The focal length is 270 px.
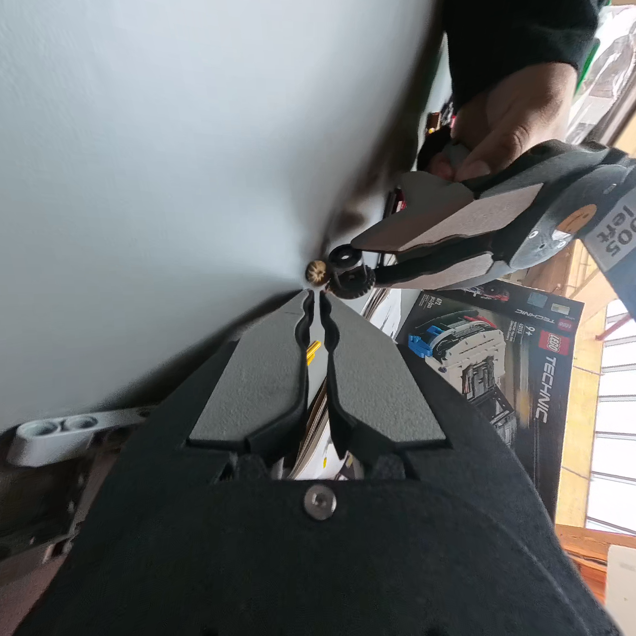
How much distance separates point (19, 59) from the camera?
0.045 m

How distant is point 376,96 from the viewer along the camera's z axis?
0.475 ft

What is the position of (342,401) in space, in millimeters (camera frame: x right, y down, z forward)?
(7, 23, 74)

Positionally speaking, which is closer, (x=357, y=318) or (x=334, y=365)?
(x=334, y=365)

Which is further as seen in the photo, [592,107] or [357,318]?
[592,107]

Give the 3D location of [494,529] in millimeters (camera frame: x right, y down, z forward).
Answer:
(31, 37, 47)

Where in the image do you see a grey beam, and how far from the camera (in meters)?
[58, 430], 0.067 meters

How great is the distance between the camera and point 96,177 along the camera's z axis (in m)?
0.059

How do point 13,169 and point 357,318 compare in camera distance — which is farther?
point 357,318

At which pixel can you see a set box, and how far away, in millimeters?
(516, 361), 442 millimeters

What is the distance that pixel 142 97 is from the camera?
0.061 meters

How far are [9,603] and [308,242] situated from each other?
15.8cm

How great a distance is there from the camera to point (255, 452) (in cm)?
6.5

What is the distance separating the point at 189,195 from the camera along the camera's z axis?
78 mm

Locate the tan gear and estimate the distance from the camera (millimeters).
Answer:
(316, 273), 149 millimeters

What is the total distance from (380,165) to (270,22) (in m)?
0.115

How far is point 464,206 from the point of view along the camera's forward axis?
136mm

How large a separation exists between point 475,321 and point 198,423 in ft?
1.764

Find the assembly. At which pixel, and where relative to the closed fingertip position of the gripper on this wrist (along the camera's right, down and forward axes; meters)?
(347,272), offset (0.018, -0.014, 0.009)

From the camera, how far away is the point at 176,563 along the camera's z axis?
0.042 metres

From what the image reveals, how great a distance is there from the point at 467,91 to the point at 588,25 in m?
0.061
